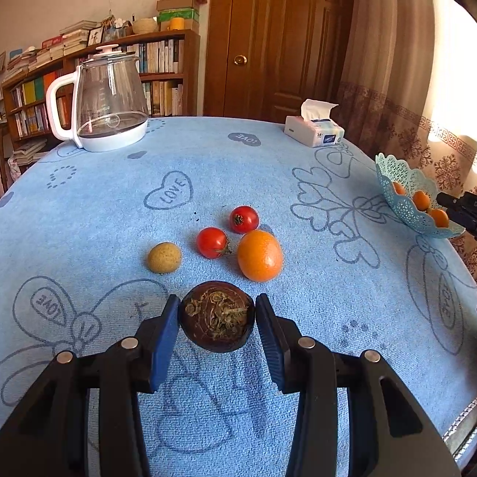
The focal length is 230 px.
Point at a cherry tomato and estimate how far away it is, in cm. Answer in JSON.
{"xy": [243, 217], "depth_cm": 21.5}
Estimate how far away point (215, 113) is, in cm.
127.1
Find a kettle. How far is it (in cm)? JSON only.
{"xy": [109, 103], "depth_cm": 31.9}
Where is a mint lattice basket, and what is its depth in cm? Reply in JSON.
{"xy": [392, 169], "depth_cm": 34.0}
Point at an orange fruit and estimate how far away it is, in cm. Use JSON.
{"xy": [259, 255], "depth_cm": 17.3}
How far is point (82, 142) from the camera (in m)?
0.352
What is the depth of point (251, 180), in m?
0.303
